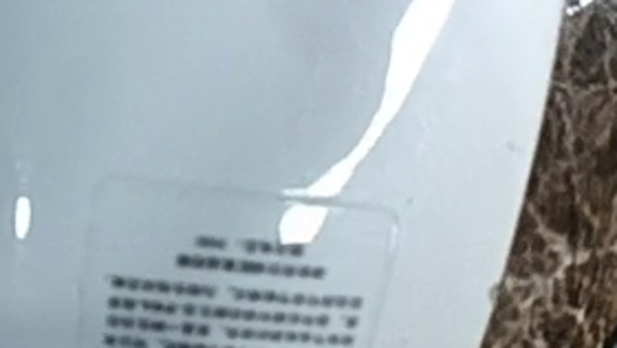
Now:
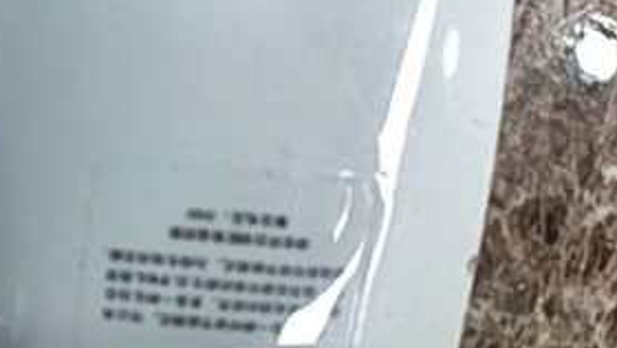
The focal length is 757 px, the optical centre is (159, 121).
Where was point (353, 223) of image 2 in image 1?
moved
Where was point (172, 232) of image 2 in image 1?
moved
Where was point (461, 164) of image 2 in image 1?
moved
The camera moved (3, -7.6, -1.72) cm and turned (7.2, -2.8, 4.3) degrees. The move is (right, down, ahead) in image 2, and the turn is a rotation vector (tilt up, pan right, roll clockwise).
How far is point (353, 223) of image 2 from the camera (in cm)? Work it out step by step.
In image 1: it moved, so can't triangulate
Estimated depth ≈ 7.3 cm
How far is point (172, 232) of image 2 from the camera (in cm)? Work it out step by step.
In image 1: it moved, so can't triangulate
Estimated depth ≈ 7.3 cm
